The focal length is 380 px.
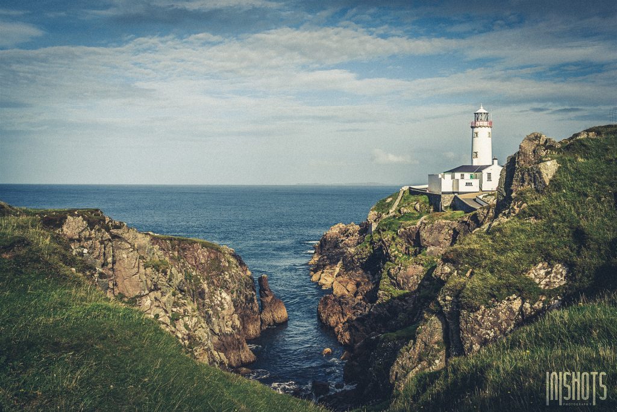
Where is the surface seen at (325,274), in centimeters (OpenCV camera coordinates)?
(315, 1254, 6975)

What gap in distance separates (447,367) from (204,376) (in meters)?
10.1

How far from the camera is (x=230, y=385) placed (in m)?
16.8

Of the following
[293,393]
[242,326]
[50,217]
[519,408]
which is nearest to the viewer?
[519,408]

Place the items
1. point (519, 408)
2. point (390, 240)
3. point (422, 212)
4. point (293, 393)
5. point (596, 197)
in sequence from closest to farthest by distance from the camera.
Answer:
point (519, 408), point (596, 197), point (293, 393), point (390, 240), point (422, 212)

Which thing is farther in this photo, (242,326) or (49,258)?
(242,326)

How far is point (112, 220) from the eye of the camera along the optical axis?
32438mm

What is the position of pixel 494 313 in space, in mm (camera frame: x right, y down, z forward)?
(9926, 5725, 20250)

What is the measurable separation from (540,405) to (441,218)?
47.7 metres

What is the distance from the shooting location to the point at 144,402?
11633mm

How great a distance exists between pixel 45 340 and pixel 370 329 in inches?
1424

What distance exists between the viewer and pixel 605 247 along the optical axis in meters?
19.8

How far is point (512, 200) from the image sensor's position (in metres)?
26.1

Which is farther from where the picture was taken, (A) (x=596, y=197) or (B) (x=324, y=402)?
(B) (x=324, y=402)

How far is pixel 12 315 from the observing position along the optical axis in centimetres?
1417

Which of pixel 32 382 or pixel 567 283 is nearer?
pixel 32 382

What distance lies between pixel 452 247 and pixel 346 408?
15.0 metres

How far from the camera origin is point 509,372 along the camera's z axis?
456 inches

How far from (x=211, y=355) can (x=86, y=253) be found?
40.2 feet

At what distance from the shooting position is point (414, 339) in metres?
23.5

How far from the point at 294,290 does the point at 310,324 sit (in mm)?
14218

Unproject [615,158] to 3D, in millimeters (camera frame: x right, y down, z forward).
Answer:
(20198, -3112, 25031)

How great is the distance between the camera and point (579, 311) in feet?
46.5
